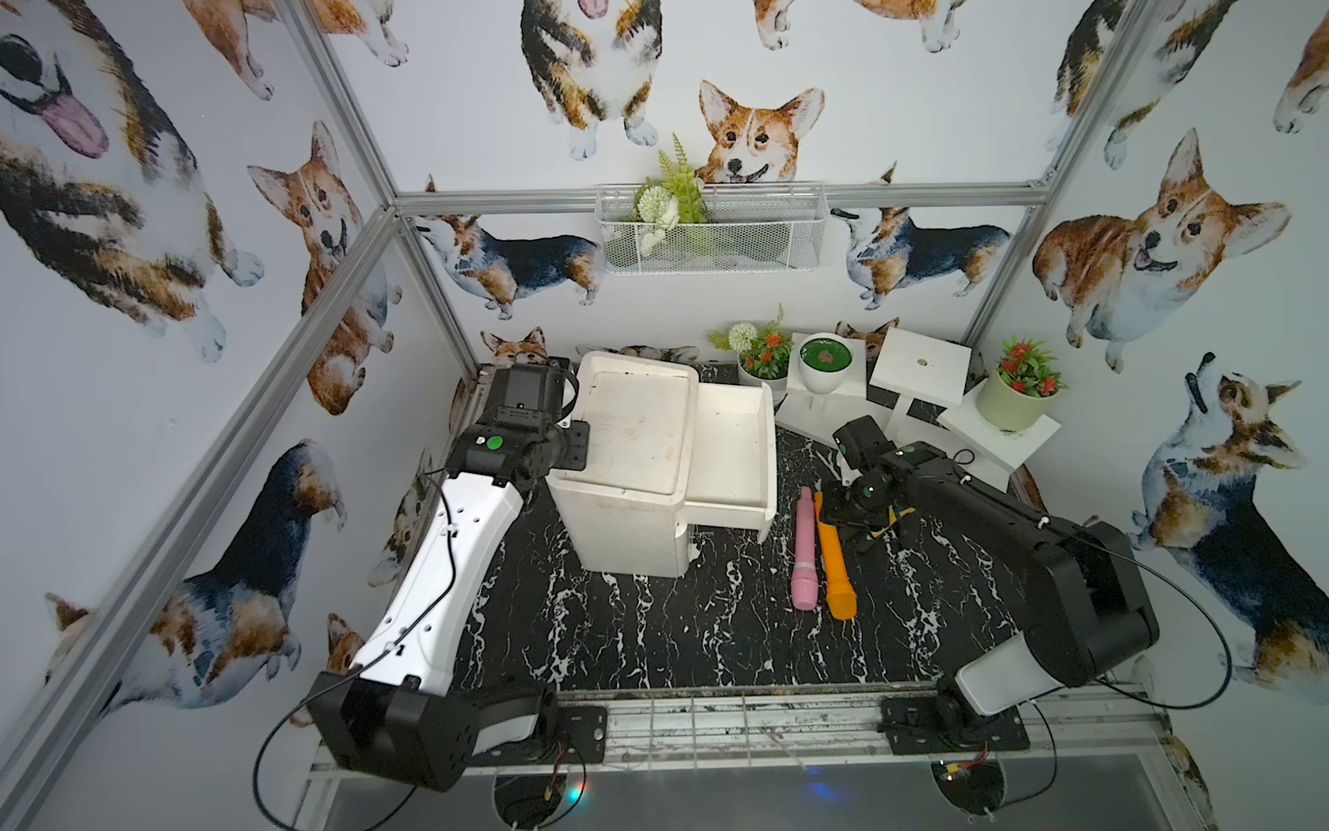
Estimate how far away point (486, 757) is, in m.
0.74
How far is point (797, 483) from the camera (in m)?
1.03
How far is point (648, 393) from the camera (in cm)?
86.6
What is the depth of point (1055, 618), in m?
0.46
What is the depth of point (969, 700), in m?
0.65
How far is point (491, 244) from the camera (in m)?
1.02
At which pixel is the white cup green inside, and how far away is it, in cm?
(824, 360), 92.6 cm
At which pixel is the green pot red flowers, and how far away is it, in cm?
(1012, 399), 84.4 cm
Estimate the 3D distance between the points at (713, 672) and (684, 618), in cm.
9.5
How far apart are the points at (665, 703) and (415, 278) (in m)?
0.91
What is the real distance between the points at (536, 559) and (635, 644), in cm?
23.8
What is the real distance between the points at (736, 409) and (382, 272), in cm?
68.4
